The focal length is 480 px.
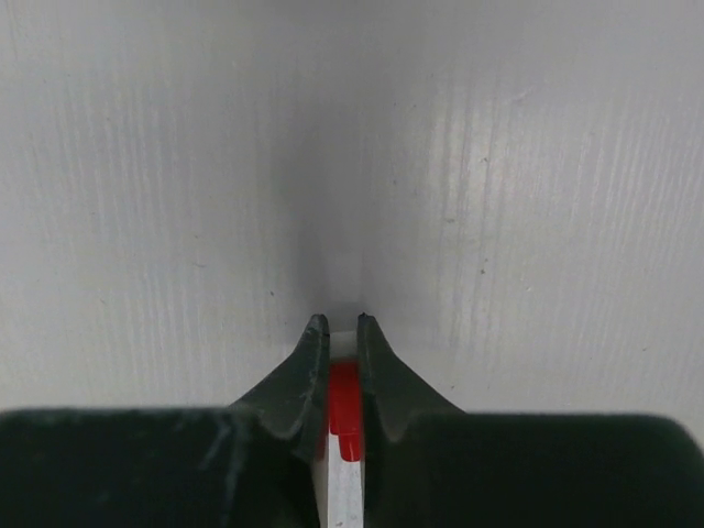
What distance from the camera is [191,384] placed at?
0.163m

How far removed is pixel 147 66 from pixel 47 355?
0.104 m

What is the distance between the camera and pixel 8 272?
0.492 feet

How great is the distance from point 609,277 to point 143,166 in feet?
0.468

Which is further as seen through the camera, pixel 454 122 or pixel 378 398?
pixel 454 122

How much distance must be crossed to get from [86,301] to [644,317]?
0.586 ft

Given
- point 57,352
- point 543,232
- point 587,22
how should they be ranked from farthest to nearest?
point 57,352
point 543,232
point 587,22

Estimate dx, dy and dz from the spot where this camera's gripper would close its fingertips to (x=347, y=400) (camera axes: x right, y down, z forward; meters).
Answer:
(0.000, 0.021, -0.012)

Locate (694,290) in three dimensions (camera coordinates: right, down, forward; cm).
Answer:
(10.6, 0.8, 14.5)

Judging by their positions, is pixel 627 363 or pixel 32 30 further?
pixel 627 363

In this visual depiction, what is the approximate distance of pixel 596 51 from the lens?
0.122 m

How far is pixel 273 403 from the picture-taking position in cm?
8.0

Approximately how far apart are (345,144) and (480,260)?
53mm

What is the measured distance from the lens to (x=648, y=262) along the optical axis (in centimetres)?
14.2

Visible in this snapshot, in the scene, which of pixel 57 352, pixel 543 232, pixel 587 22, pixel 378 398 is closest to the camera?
pixel 378 398

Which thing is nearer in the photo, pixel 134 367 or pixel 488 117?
pixel 488 117

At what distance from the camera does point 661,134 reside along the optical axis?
129 millimetres

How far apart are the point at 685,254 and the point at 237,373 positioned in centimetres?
14.6

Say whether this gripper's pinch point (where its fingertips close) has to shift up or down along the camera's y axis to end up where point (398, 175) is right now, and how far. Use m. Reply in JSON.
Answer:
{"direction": "up", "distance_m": 0.044}

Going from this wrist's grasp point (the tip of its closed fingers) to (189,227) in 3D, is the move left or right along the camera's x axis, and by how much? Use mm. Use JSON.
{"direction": "left", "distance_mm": 47}

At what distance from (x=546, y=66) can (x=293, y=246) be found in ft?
0.279

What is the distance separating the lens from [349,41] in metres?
0.123

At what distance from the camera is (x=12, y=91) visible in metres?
0.130

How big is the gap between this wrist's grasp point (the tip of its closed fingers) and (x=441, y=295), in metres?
0.031

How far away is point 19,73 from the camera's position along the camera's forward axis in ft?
0.420

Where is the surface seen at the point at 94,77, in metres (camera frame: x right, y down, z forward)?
(-0.070, -0.051, 0.128)

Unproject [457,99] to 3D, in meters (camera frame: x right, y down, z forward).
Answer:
(0.028, -0.044, 0.127)
